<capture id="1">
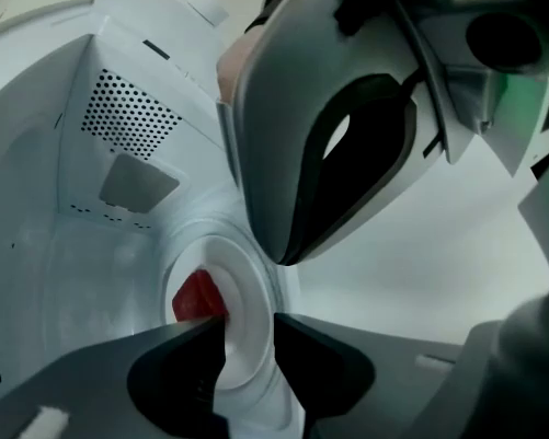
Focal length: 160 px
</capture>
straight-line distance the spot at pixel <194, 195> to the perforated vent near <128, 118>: 106 mm
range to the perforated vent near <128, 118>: 83 mm
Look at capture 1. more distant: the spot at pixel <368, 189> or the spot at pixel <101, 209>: The spot at pixel <101, 209>
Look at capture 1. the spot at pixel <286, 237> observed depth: 75 mm
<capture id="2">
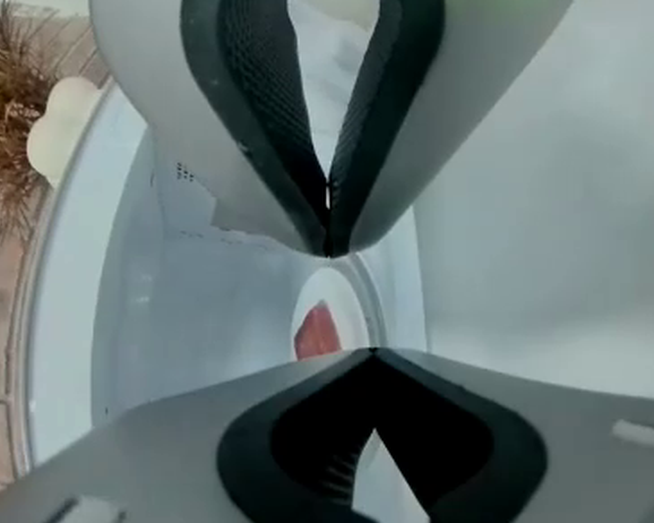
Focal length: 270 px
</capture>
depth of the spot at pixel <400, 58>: 45 mm
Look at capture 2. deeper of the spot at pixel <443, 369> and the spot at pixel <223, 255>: The spot at pixel <223, 255>
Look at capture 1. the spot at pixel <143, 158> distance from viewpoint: 117 mm
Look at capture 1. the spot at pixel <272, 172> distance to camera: 51 mm
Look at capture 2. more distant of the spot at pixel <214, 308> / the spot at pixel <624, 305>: The spot at pixel <214, 308>
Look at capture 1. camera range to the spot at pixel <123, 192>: 143 mm
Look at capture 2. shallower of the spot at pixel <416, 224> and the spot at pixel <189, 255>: The spot at pixel <416, 224>
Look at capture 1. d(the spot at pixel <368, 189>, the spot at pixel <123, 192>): 227 mm
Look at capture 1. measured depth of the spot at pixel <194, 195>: 179 mm
